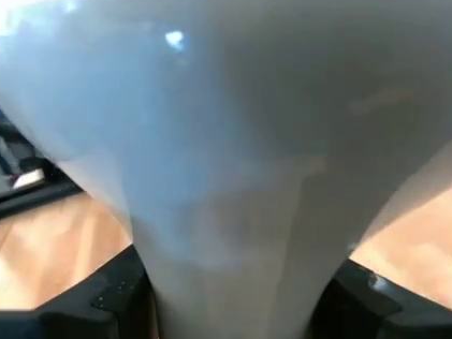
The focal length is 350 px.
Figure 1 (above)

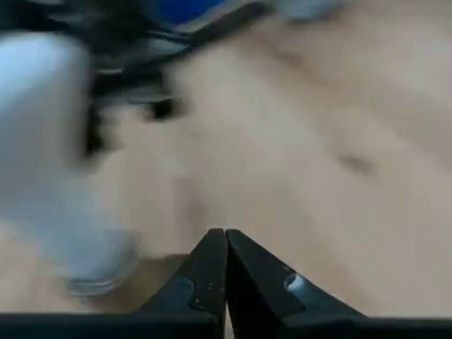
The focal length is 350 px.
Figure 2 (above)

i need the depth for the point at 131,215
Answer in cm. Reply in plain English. Roughly 28.6 cm from the viewpoint.
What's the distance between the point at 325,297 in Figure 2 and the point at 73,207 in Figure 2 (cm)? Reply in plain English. It comes to 10.8 cm.
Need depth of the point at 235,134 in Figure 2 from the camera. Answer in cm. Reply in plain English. Maybe 31.7 cm.
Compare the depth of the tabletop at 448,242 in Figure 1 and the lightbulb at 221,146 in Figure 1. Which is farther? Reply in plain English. The tabletop sits farther back.
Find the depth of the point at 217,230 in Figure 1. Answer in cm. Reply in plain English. I'd estimate 5.4 cm.
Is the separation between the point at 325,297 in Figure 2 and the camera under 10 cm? Yes
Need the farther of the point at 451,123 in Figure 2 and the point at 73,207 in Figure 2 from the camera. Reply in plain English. The point at 451,123 in Figure 2, I'd say.
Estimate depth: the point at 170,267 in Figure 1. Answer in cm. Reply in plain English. 6.3 cm.
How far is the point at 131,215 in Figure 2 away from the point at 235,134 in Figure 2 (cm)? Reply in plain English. That's roughly 11.7 cm.
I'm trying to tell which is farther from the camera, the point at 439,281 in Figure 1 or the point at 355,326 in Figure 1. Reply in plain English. I think the point at 439,281 in Figure 1.
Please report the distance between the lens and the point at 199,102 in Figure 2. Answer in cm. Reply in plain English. 38.5 cm from the camera.
